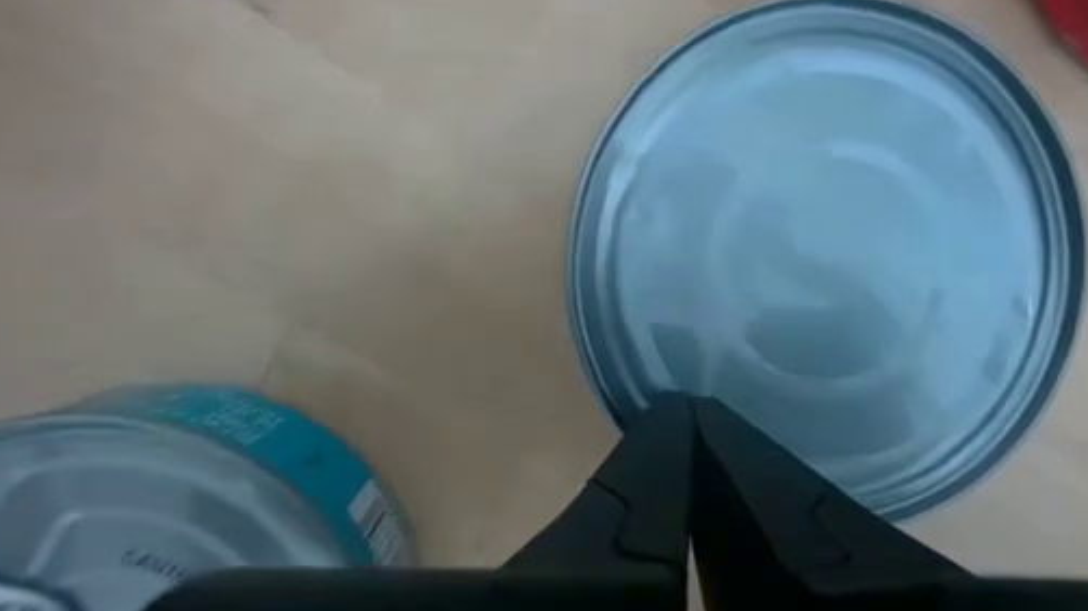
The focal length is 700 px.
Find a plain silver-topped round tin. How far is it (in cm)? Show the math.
Location: (829, 241)
Edge pixels: (590, 158), (1077, 320)
Apparent size = sqrt((1077 - 590)^2 + (320 - 158)^2) = 513 px
Physical size ≈ 9.6 cm
Distance = focal length * physical size / apparent size = 700 * 9.6 / 513 = 13.1 cm
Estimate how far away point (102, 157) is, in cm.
12.0
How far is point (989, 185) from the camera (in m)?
0.126
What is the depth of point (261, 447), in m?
0.106
